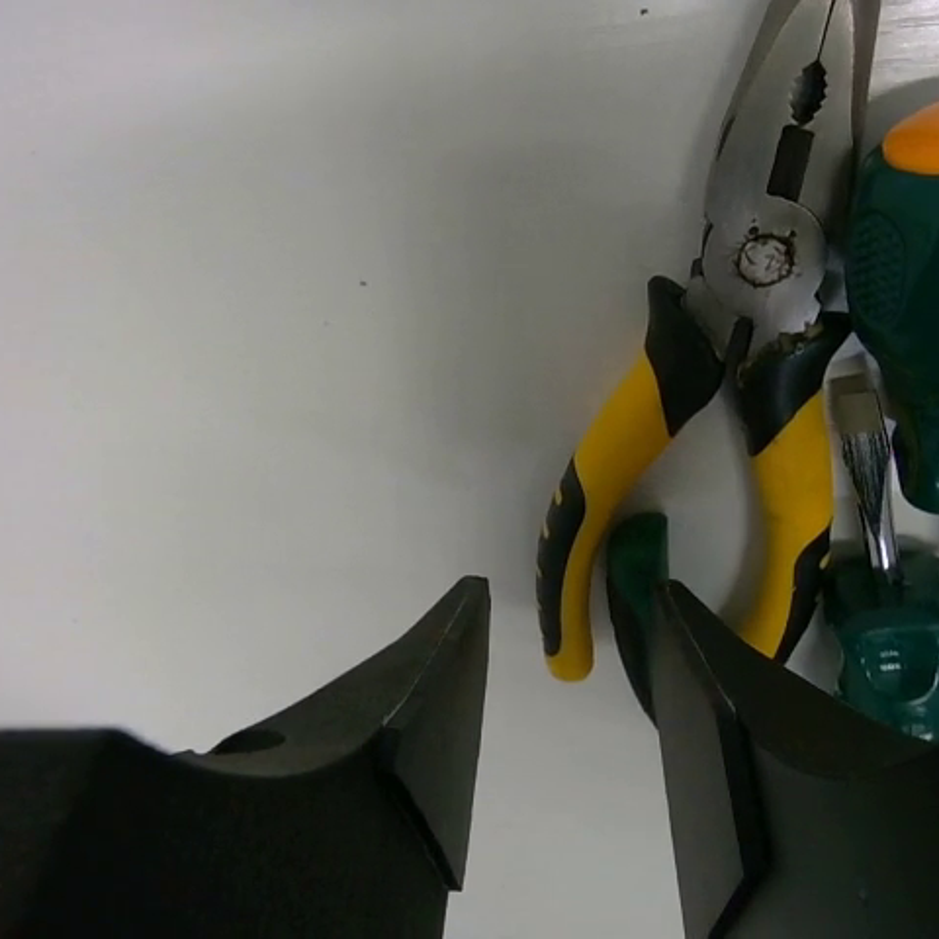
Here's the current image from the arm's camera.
How much does the wrist need to advance for the fingertips to be even with the yellow-handled long-nose steel pliers? (in centimetres) Answer in a sentence.
Answer: Along where the gripper points, the separation between its tips and the yellow-handled long-nose steel pliers is 2.2 cm.
so is the yellow-handled long-nose steel pliers left of the tool tip or what
Yes or no?
Answer: No.
